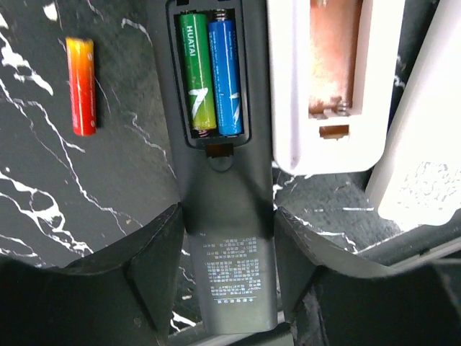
Give your best guess for how wide the red-orange battery located at (81, 50) is.
10 millimeters
How far from the green battery located at (194, 30) is the blue battery located at (221, 29)?
10 millimeters
From end to end, how long is the red-orange battery located at (81, 50)?
43 millimeters
